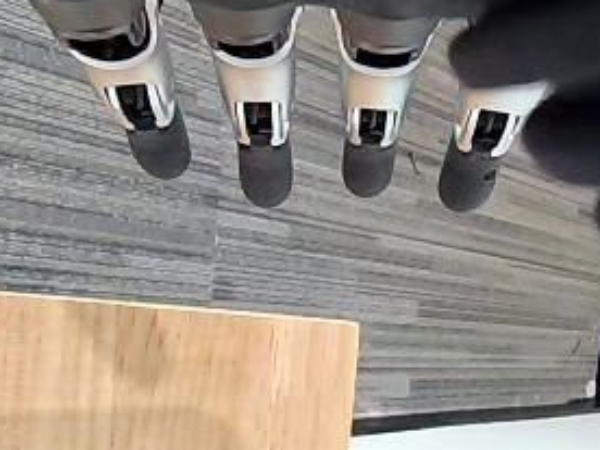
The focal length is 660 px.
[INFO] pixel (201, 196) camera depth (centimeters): 70.6
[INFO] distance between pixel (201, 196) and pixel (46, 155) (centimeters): 15.4
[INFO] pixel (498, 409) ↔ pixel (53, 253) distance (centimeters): 72.9
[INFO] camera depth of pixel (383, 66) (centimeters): 13.2
